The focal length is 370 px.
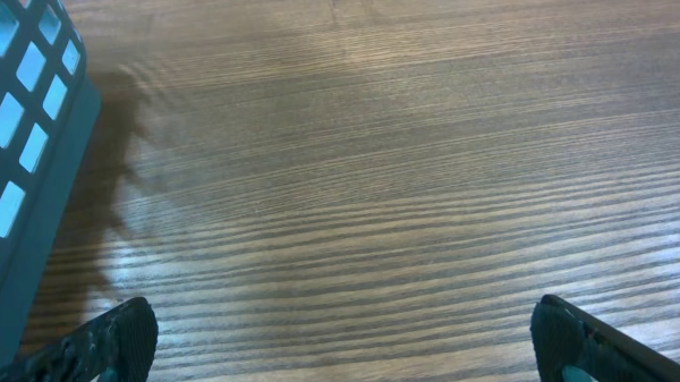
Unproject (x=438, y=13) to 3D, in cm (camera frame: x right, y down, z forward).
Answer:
(9.1, -16.5, 33.5)

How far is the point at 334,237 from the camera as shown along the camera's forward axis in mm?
229

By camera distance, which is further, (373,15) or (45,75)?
(373,15)

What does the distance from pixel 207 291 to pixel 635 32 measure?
411mm

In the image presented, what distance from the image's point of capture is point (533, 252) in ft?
0.730

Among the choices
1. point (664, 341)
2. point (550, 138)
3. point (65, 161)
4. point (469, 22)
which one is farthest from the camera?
point (469, 22)

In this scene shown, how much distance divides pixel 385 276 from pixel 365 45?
200 mm

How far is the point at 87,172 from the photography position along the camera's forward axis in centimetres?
25.4

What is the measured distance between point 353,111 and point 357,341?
0.532ft

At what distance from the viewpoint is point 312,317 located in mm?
206

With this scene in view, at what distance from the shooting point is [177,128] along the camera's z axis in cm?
27.2

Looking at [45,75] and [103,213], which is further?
[103,213]

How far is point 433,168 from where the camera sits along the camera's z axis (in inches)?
9.95

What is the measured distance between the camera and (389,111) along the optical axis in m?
0.278

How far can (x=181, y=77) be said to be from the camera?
29.7 cm

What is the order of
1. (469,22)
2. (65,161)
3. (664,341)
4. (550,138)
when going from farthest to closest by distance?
1. (469,22)
2. (550,138)
3. (65,161)
4. (664,341)

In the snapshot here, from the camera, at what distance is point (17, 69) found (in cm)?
18.4

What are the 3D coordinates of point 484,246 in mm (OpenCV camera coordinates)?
(89, 34, 225)

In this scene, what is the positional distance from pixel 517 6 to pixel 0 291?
0.432 meters

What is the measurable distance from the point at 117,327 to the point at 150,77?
26.9cm

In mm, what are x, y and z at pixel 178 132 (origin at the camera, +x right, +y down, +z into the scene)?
(-118, -43, 270)

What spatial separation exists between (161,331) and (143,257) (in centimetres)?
4.7
